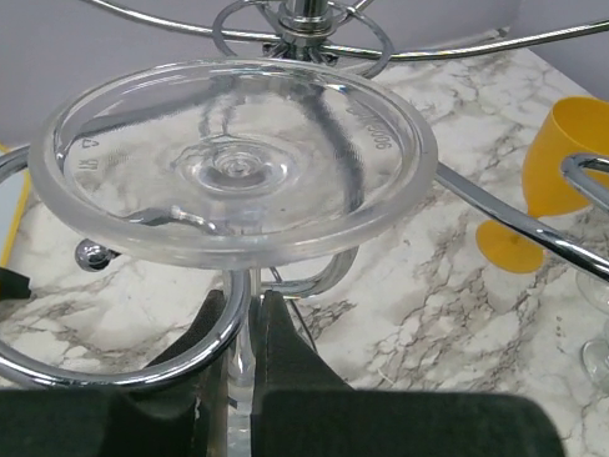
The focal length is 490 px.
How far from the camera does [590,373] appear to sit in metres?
0.47

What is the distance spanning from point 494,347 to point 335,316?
0.15 meters

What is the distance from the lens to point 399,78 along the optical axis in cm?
74.1

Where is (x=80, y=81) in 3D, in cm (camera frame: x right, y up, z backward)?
(-25.1, 16.4, -53.4)

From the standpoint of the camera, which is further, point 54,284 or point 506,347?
point 506,347

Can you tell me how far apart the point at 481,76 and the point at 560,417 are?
526mm

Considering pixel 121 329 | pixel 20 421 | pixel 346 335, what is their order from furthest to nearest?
pixel 346 335, pixel 121 329, pixel 20 421

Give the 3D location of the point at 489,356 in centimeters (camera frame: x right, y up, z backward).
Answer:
(17.2, -11.9, -46.2)

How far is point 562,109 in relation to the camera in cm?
45.2

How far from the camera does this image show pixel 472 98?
732 millimetres

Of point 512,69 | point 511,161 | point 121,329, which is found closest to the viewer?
point 121,329

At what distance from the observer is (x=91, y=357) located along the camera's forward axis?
401 millimetres

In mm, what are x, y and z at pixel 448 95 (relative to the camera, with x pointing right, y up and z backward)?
(208, 193, -729)

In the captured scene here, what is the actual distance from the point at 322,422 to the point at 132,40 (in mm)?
579

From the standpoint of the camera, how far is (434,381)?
1.435ft

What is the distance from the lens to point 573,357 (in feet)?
1.56

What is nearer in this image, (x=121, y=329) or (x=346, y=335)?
(x=121, y=329)

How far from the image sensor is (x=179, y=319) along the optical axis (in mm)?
437

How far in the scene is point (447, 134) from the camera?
26.32 inches

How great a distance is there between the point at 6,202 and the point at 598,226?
0.65m

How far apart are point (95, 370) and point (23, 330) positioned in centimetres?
7.7

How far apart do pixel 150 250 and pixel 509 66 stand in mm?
841

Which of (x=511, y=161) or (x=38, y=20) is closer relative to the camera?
(x=38, y=20)
